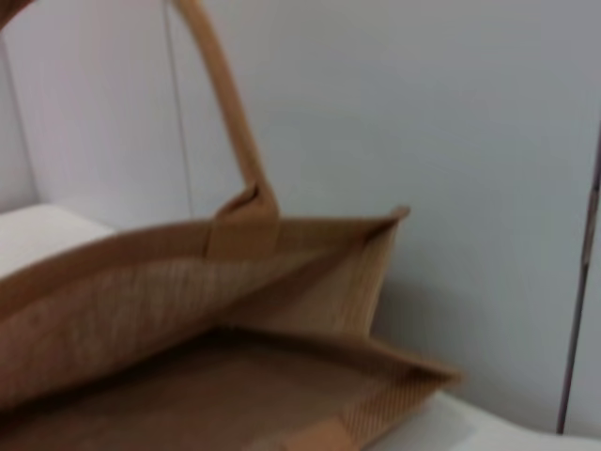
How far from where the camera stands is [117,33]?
610 millimetres

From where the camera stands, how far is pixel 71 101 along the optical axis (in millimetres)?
730

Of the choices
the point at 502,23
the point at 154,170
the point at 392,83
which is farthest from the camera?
the point at 154,170

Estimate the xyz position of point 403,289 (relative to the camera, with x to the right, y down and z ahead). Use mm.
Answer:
(73, 48, 430)

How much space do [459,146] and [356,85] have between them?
90mm

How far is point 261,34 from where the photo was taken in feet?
1.499

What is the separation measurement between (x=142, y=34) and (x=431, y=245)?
373 mm

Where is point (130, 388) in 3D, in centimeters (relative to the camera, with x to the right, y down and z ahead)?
(-12.2, 11.2, 39.7)

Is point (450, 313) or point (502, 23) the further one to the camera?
point (450, 313)

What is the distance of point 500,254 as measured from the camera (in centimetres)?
36.8

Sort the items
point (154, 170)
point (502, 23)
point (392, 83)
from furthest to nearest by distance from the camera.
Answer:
point (154, 170) > point (392, 83) > point (502, 23)

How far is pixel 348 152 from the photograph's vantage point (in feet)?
1.407

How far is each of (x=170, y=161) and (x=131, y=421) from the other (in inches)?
12.11

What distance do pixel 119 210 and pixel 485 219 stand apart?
494 mm

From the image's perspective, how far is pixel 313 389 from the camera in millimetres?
370

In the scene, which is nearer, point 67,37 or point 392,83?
point 392,83

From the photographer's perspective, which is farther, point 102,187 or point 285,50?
point 102,187

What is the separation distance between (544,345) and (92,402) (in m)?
0.300

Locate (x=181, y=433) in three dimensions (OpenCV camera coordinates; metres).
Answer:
(-0.076, 0.126, 0.348)

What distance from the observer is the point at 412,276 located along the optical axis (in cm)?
42.0

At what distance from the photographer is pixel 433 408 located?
14.90 inches

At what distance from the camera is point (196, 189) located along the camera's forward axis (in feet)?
1.913

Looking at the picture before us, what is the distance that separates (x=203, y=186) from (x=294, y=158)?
0.140 meters
